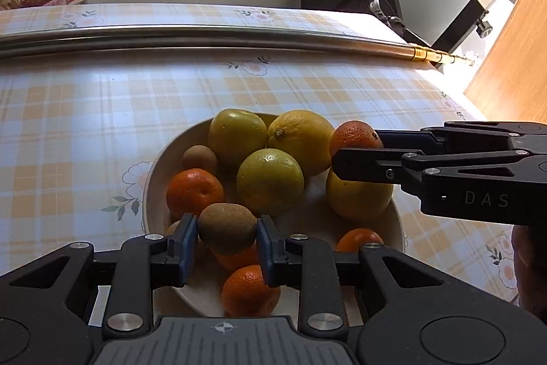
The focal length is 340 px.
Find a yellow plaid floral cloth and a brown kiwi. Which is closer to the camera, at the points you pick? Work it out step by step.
Yellow plaid floral cloth: pixel (27, 143), depth ≈ 25.1 cm
Brown kiwi: pixel (227, 227), depth ≈ 14.0 cm
Comparison: 14.0 < 25.1
Answer: brown kiwi
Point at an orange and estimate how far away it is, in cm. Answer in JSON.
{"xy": [354, 136], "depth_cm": 19.2}
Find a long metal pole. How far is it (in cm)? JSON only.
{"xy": [185, 37], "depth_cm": 38.3}
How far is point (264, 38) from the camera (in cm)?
41.8
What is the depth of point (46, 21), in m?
0.394
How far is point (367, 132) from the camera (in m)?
0.193
